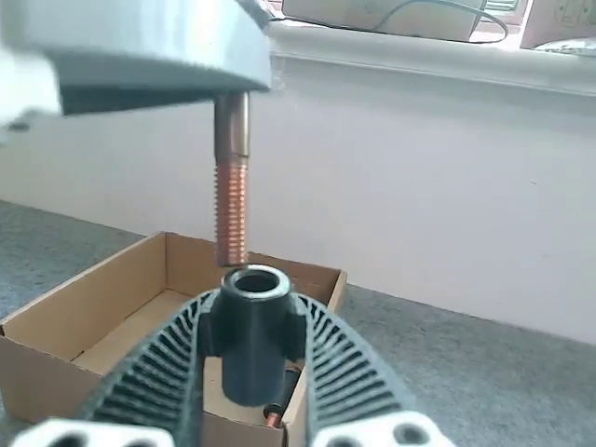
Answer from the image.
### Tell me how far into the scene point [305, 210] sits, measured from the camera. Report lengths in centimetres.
47.5 centimetres

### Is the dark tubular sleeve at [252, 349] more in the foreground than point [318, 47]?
Yes

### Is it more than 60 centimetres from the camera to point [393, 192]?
No

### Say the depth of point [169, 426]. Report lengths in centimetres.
7.8 centimetres

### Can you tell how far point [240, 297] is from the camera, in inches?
4.1 inches

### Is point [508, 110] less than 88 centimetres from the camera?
Yes

